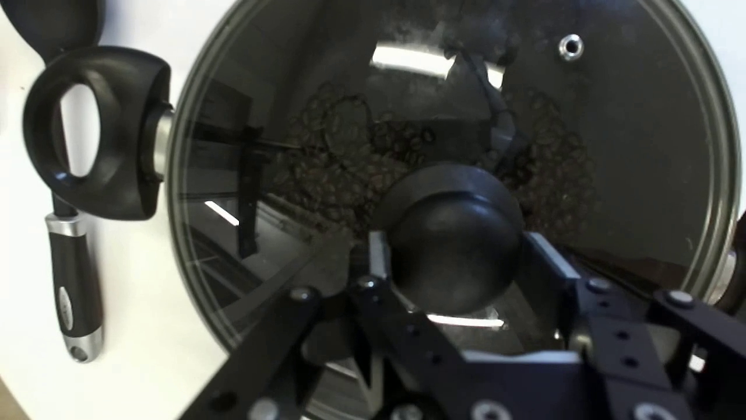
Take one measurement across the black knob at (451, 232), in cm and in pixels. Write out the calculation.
Actual size ≈ 5.9 cm
Opposite edges: (426, 166), (481, 308)
Apparent size = √((481 - 426)² + (308 - 166)²) = 152 px
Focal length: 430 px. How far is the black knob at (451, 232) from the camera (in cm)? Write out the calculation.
Depth = focal length · actual size / apparent size = 430 · 5.9 / 152 = 16.7 cm
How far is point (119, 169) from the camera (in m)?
0.204
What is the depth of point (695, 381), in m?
0.116
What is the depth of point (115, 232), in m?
0.331
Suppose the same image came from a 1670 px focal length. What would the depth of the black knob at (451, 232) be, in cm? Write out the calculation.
Depth = focal length · actual size / apparent size = 1670 · 5.9 / 152 = 64.8 cm
